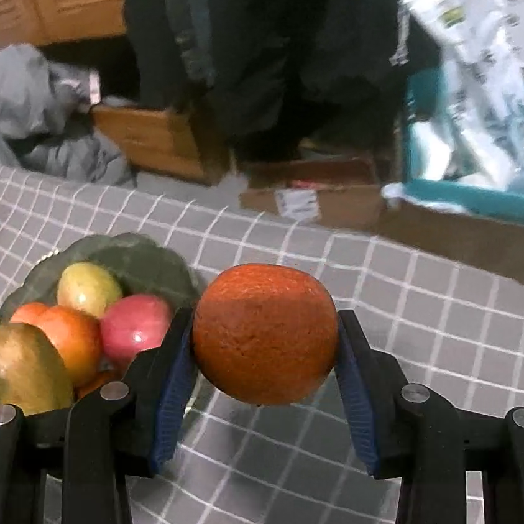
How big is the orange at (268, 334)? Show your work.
Real span ≈ 4.0 cm
Edges: (193, 334), (337, 334)
Span in pixels = 337 − 193 = 144 px
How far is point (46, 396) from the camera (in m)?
0.139
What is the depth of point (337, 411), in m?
0.257
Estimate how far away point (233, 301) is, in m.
0.100
